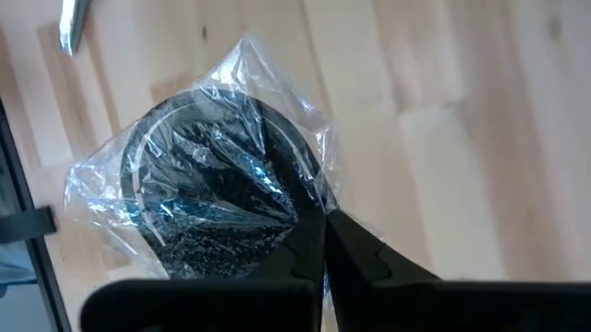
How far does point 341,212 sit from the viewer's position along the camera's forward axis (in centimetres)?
10.0

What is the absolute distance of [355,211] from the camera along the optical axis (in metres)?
0.22

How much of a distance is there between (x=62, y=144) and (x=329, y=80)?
0.23 meters

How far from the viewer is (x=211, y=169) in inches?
4.79

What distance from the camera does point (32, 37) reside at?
0.820ft

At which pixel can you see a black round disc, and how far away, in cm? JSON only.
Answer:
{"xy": [217, 188], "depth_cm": 12.2}

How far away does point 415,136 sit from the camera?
206mm

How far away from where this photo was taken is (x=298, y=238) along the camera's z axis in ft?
0.26

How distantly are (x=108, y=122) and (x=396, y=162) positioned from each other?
9.03 inches

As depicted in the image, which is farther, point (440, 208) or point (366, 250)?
point (440, 208)

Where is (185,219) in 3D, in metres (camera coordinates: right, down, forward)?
(-0.046, 0.022, 0.124)

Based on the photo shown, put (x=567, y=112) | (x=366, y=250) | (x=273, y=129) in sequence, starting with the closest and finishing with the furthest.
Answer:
(x=366, y=250) → (x=273, y=129) → (x=567, y=112)

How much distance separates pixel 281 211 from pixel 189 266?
4.6cm

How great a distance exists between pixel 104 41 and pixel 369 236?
0.865ft

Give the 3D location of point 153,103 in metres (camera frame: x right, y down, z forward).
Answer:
(-0.113, -0.050, 0.237)

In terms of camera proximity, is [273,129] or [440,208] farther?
[440,208]

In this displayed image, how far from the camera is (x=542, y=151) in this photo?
0.19 metres

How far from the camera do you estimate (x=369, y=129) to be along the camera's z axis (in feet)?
0.69
